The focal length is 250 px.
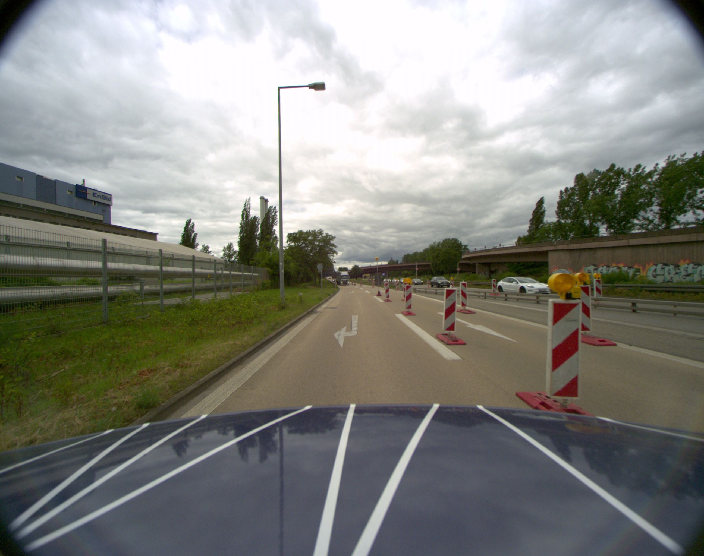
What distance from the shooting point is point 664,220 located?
122ft

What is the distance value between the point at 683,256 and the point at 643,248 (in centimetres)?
318

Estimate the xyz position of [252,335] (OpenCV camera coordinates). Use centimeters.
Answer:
(-280, 151, 686)

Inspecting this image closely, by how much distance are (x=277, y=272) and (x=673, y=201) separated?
51.2 metres

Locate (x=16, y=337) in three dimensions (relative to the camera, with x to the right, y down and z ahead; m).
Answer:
(-6.94, 1.16, 5.09)

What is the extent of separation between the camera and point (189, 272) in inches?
468

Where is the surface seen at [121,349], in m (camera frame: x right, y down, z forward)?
(-5.28, 1.56, 5.63)

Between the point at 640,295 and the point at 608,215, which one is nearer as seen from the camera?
the point at 640,295

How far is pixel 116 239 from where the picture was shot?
33.4m

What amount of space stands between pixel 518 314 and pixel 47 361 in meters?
14.0

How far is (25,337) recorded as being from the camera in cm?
553

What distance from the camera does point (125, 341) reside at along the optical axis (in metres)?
6.18

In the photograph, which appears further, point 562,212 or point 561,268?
point 562,212

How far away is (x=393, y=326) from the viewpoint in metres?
8.61

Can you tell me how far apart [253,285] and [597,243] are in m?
38.2

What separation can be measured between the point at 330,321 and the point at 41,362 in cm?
728

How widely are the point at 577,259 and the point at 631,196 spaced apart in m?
18.1

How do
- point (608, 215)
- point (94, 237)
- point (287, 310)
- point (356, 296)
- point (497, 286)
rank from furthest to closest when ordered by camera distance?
1. point (608, 215)
2. point (94, 237)
3. point (356, 296)
4. point (497, 286)
5. point (287, 310)

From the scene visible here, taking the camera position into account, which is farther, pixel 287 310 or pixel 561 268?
pixel 561 268

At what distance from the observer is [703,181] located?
28.1m

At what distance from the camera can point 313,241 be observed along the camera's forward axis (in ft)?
139

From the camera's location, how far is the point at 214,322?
8351 mm

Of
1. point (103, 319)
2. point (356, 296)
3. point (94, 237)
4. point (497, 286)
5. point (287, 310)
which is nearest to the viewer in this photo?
point (103, 319)
